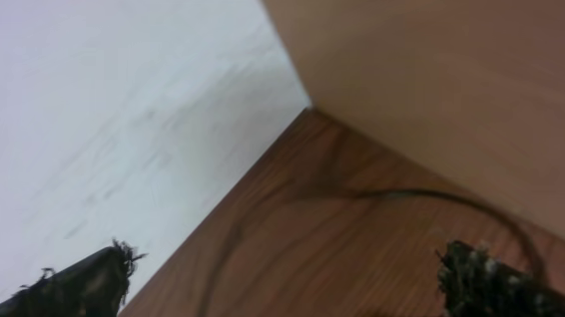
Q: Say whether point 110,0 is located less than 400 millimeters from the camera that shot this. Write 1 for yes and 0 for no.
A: 1
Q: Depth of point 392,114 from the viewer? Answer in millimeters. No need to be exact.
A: ~317 millimeters
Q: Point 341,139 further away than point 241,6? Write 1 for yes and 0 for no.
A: 1
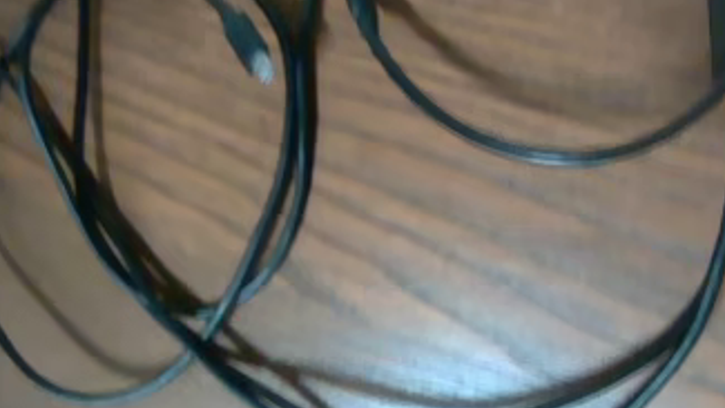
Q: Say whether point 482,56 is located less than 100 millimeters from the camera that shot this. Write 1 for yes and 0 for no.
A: 0
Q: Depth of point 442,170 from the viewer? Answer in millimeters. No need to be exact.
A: ~246 millimeters
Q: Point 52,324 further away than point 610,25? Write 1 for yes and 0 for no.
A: 1
